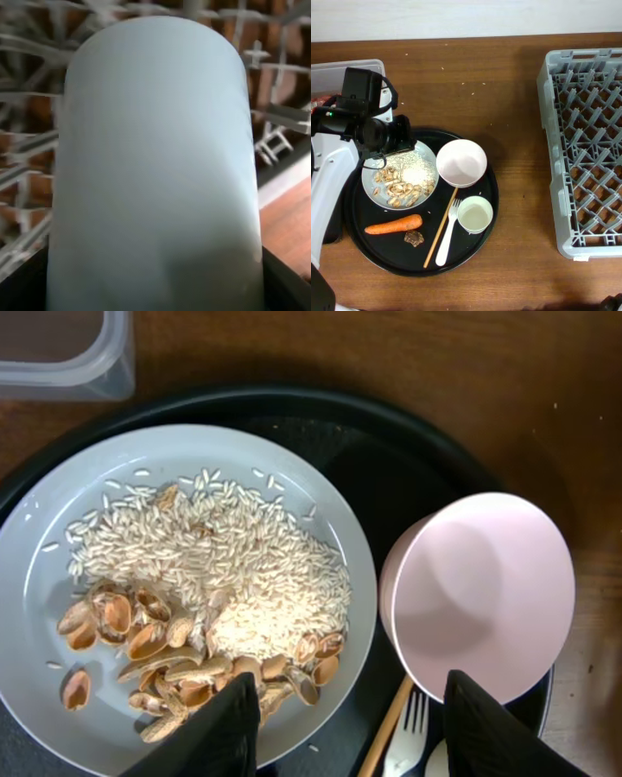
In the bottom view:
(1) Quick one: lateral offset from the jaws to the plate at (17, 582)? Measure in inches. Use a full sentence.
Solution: Measured left/right from the fingertips, the plate at (17, 582) sits 6.1in to the left.
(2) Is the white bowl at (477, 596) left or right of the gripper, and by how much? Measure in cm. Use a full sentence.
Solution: With respect to the gripper tips, the lateral displacement of the white bowl at (477, 596) is 8.3cm to the right.
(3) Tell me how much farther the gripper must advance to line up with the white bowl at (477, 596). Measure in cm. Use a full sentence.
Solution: The forward distance from the fingertips along the gripper's pointing direction to the white bowl at (477, 596) is 16.7cm.
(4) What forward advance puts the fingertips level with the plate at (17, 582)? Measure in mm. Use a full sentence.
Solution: The forward offset of the plate at (17, 582) from the gripper's fingertips along the gripper's axis is 93mm.
